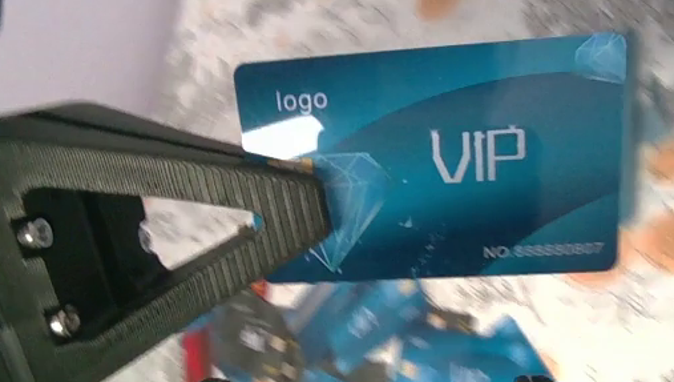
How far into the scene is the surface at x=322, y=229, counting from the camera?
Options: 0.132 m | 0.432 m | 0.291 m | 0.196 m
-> 0.132 m
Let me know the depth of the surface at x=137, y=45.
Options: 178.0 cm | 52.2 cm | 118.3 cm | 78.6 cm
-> 78.6 cm
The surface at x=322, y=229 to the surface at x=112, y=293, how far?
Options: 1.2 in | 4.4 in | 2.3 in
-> 2.3 in
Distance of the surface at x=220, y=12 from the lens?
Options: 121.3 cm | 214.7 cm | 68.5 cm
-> 68.5 cm
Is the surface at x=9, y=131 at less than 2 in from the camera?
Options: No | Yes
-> No
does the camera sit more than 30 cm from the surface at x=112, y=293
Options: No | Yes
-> No
